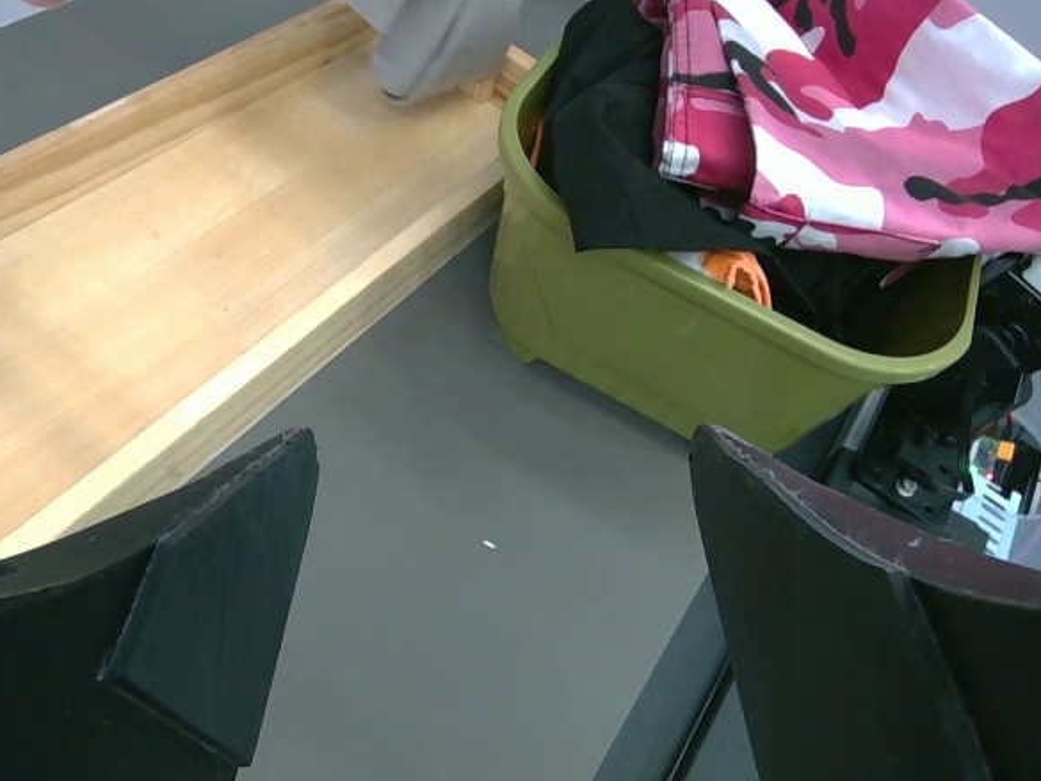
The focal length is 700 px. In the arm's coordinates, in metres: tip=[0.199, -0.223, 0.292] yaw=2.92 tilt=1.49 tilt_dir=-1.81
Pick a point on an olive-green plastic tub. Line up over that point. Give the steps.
Olive-green plastic tub: at (666, 337)
Where the gripper would land: (418, 682)
Offset right in the image ~ 0.117 m
Offset up in the image ~ 0.157 m
Image right, in the arm's axes = (cos(yaw), sin(yaw)) = (cos(2.92), sin(2.92)) = (-0.976, 0.220)
Image up, in the arm's axes = (-sin(yaw), cos(yaw)) = (-0.220, -0.976)
Move = offset right * image right + offset up * image up = 0.117 * (-0.976, 0.220) + 0.157 * (-0.220, -0.976) = (-0.149, -0.127) m
Goal = tip + move = (0.199, -0.223) + (-0.149, -0.127) = (0.050, -0.350) m
Length of the move = sqrt((-0.149)**2 + (-0.127)**2) = 0.196 m
Already lined up (within 0.02 m)? 0.196 >= 0.02, so no
